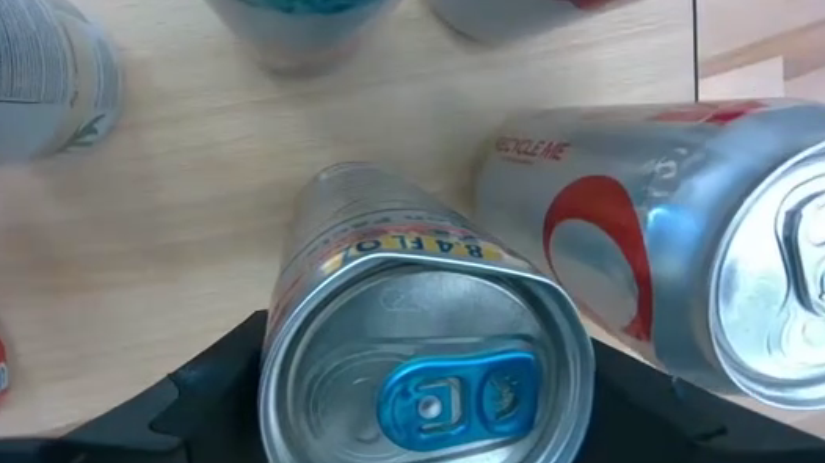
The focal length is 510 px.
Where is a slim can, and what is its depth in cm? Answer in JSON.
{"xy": [402, 258], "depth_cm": 7.7}
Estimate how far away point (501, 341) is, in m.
0.080
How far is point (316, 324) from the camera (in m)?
0.078
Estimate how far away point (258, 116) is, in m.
0.191
